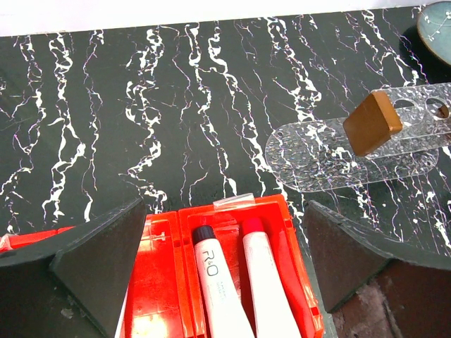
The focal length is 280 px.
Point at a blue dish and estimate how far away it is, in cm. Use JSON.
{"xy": [434, 19], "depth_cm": 57.1}
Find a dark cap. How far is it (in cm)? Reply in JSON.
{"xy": [204, 232], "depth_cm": 33.2}
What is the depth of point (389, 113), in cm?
33.7
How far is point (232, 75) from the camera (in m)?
0.477
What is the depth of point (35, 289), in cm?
6.5
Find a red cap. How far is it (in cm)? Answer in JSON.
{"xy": [252, 224], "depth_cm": 33.9}
